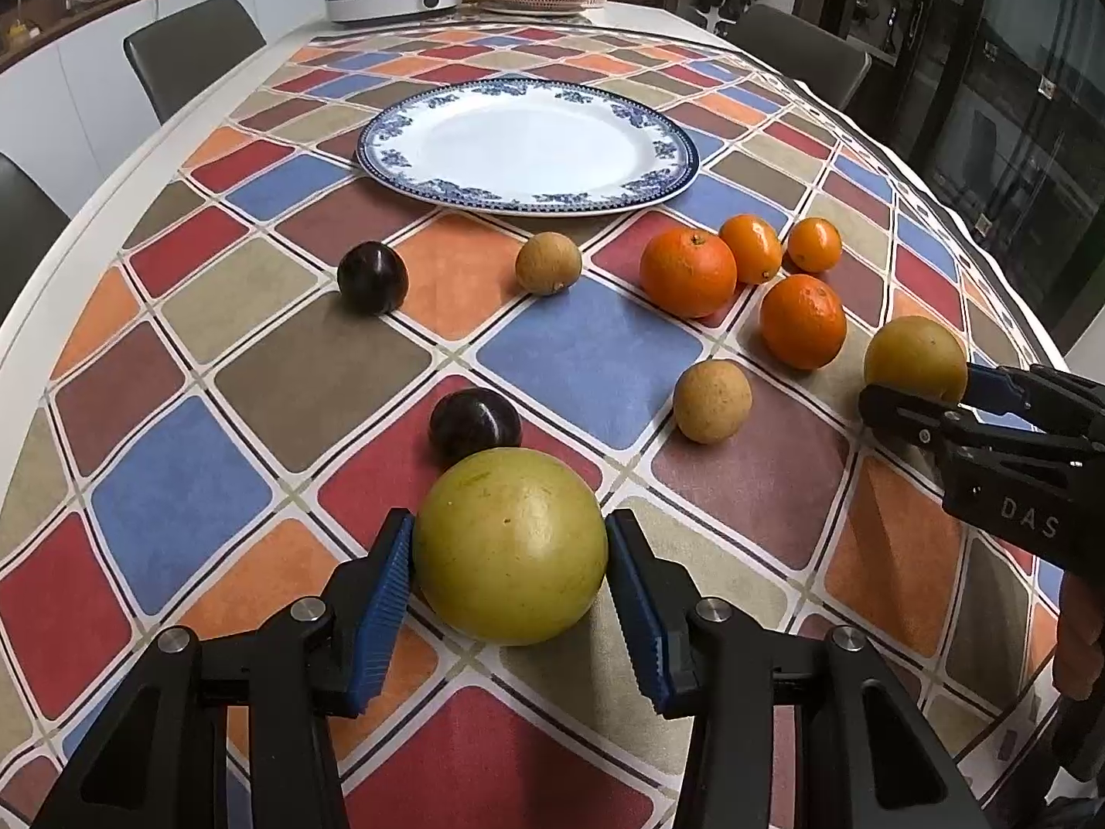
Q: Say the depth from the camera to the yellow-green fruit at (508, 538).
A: The yellow-green fruit at (508, 538) sits about 3.6 in away.
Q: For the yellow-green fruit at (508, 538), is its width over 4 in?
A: no
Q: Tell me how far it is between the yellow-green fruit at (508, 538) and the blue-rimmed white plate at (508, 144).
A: Just about 10.5 in.
